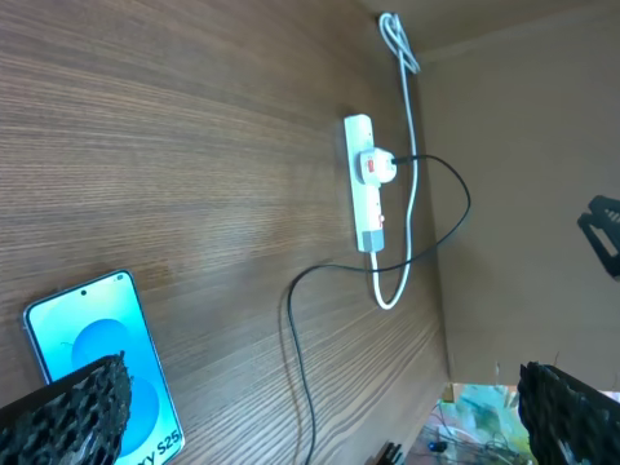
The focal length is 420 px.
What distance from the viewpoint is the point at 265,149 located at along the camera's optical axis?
454 mm

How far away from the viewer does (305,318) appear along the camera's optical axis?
0.491 m

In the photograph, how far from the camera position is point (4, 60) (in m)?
0.252

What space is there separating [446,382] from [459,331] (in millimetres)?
123

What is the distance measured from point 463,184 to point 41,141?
851 mm

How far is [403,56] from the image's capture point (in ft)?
2.817

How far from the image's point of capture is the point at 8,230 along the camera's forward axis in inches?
9.67

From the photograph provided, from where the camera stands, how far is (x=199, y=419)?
1.138ft

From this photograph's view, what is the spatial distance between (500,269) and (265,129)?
2.251 ft

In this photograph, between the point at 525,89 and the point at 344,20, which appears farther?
the point at 525,89

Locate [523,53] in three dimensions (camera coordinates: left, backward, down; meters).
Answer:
(-0.448, -0.846, -0.374)

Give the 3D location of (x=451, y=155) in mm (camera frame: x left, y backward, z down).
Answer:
(-328, -949, -178)

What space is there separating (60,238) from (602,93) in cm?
93.4

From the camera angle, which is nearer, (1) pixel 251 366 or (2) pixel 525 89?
(1) pixel 251 366

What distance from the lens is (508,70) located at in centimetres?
86.6

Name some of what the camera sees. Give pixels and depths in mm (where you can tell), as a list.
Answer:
- phone (100,350)
- socket (364,181): 604 mm

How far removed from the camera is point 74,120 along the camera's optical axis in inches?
11.13

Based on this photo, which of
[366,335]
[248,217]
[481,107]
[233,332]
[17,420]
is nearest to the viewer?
[17,420]
